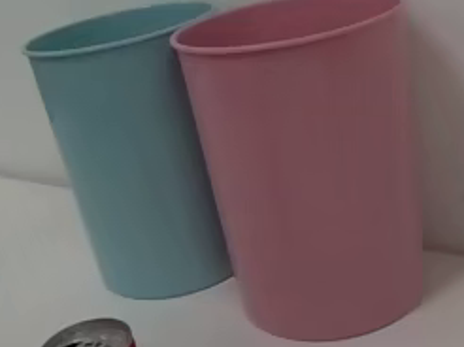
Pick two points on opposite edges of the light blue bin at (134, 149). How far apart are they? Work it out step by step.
Physical size ~ 26.3 cm
Edges: (117, 12), (137, 298)
Apparent size = sqrt((137 - 117)**2 + (298 - 12)**2) = 287 px
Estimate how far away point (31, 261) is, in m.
0.756
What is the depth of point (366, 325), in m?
0.539
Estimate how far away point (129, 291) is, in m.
0.651
